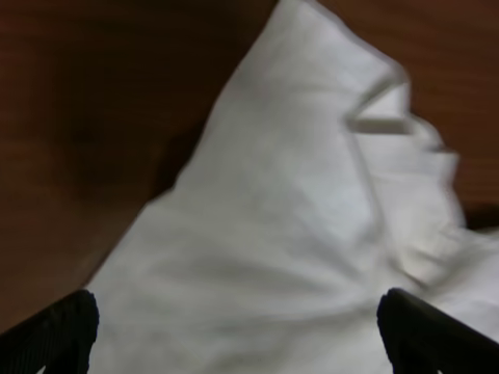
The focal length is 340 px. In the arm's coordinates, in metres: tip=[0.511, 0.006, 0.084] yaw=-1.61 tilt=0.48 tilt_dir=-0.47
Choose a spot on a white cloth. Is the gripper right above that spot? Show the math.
White cloth: at (305, 219)
Spot straight below the gripper: (202, 246)
Offset right in the image ~ 0.057 m
Offset up in the image ~ 0.014 m
Image right, in the arm's axes = (cos(yaw), sin(yaw)) = (cos(-1.61), sin(-1.61)) = (-0.039, -0.999)
Image up, in the arm's axes = (-sin(yaw), cos(yaw)) = (0.999, -0.039)
Move = offset right * image right + offset up * image up = 0.057 * (-0.039, -0.999) + 0.014 * (0.999, -0.039) = (0.012, -0.057) m
Goal = tip + move = (0.511, 0.006) + (0.012, -0.057) = (0.523, -0.051) m
Distance to move = sqrt(0.012**2 + (-0.057)**2) = 0.058 m
Lined up (within 0.02 m)? 0.058 >= 0.02, so no
